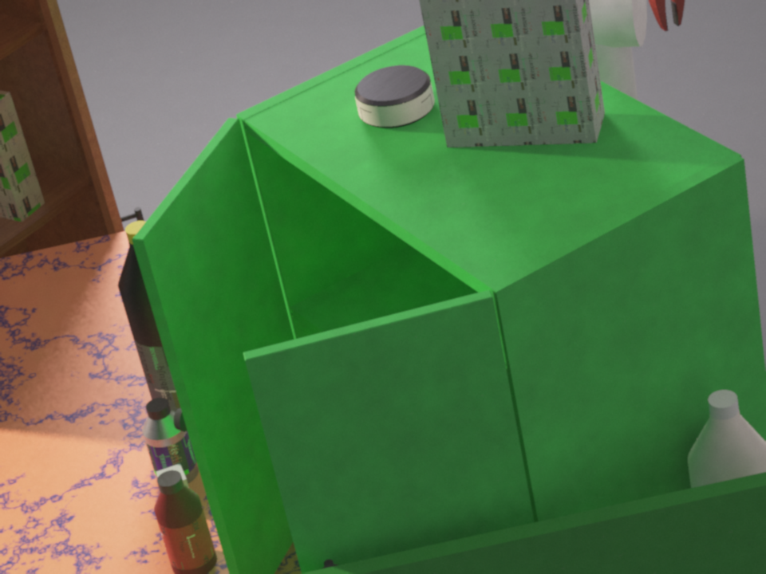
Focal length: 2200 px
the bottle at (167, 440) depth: 2.78 m
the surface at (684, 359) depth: 2.29 m
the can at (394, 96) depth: 2.38 m
